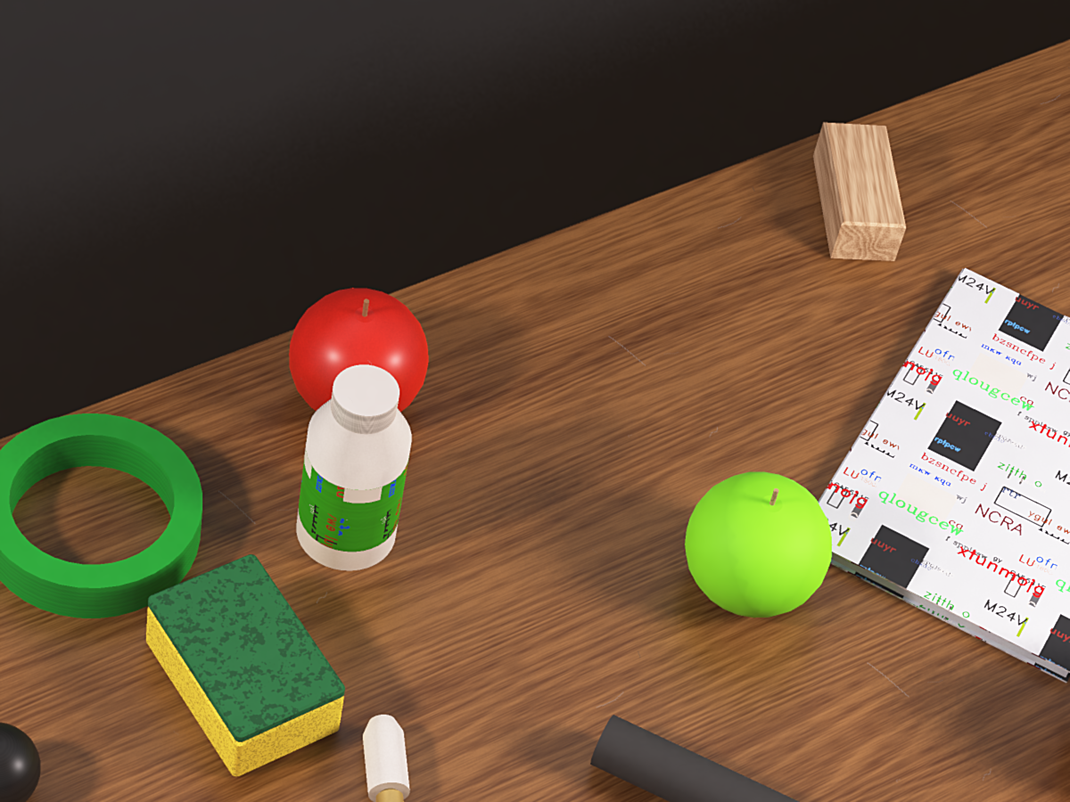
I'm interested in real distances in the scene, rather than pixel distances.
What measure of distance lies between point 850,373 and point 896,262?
8.8 cm

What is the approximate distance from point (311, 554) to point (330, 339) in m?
0.10

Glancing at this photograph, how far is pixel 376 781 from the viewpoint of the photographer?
1.26 m

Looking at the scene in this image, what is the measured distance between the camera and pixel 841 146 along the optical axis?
154.0 cm

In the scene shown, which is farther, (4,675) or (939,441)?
(939,441)

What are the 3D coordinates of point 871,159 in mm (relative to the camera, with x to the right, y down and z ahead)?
(181, -130, 1537)

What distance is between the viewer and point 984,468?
143.5 centimetres

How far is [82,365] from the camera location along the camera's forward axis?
183.9 cm

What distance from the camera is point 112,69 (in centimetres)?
164.9

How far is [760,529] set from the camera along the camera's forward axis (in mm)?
1322

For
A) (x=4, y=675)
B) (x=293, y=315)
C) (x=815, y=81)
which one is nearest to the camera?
(x=4, y=675)

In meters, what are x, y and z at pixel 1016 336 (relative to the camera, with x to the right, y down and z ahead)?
(0.252, -0.034, 1.496)

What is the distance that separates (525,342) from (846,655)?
0.775 ft

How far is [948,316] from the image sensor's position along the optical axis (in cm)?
149.8

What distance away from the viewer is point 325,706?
1269 mm

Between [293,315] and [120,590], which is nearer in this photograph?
[120,590]

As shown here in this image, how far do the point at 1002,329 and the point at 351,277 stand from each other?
574 mm

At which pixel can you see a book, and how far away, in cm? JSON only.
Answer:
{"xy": [970, 476], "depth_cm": 143.0}
